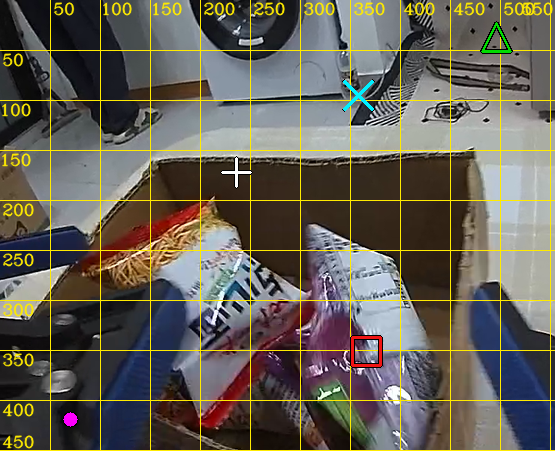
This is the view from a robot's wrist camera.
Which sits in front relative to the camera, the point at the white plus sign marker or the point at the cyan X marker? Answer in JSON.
{"value": "point at the white plus sign marker"}
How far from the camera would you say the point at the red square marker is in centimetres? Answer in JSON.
{"value_cm": 13.4}
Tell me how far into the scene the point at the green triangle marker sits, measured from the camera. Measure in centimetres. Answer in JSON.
{"value_cm": 183.6}
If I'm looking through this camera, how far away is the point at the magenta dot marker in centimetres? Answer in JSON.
{"value_cm": 7.5}
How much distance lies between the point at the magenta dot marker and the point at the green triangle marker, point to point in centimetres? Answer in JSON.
{"value_cm": 224.0}
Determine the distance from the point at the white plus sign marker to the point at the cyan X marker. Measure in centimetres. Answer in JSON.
{"value_cm": 177.3}
